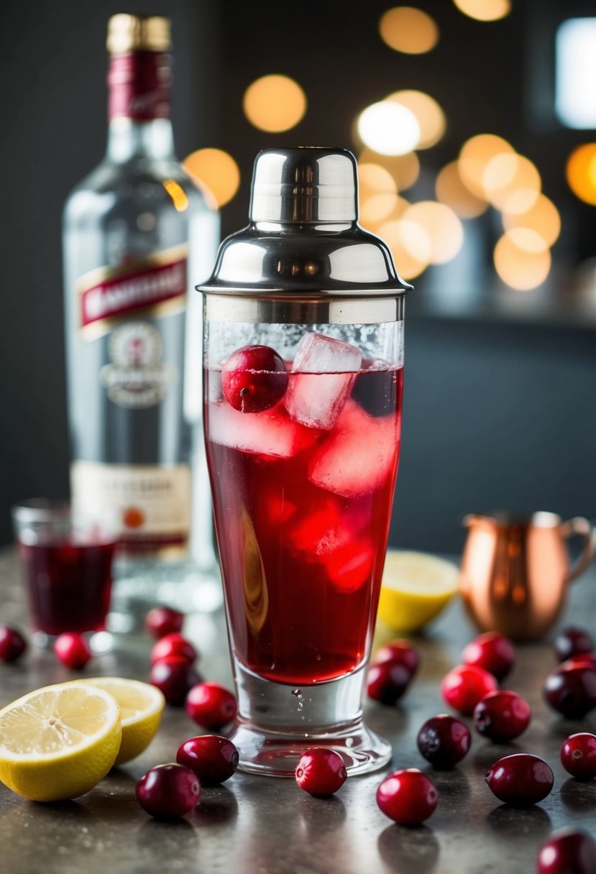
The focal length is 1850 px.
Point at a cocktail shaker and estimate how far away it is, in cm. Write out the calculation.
Position in the image: (304, 453)
Edge pixels: (291, 773), (304, 148)
Size in the image = sqrt((304 - 291)^2 + (773 - 148)^2) = 625 px
Real size: about 23.0 cm
Depth = focal length * real size / size in the image = 1850 * 23.0 / 625 = 68.1 cm
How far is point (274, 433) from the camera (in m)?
0.673
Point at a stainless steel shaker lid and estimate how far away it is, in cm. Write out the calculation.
Position in the image: (304, 234)
Edge pixels: (227, 238), (388, 248)
Size in the image = sqrt((388 - 227)^2 + (248 - 238)^2) = 161 px
Real size: about 5.9 cm
Depth = focal length * real size / size in the image = 1850 * 5.9 / 161 = 67.8 cm
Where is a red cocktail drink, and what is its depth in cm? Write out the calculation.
Position in the image: (305, 522)
Edge pixels: (292, 683), (318, 373)
Size in the image = sqrt((318 - 292)^2 + (683 - 373)^2) = 311 px
Real size: about 11.5 cm
Depth = focal length * real size / size in the image = 1850 * 11.5 / 311 = 68.4 cm
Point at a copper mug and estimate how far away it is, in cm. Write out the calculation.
Position in the image: (521, 570)
Edge pixels: (474, 620), (575, 517)
Size in the image = sqrt((575 - 474)^2 + (620 - 517)^2) = 144 px
Real size: about 6.6 cm
Depth = focal length * real size / size in the image = 1850 * 6.6 / 144 = 84.8 cm
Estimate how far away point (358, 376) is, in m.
0.675
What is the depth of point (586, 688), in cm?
74.0
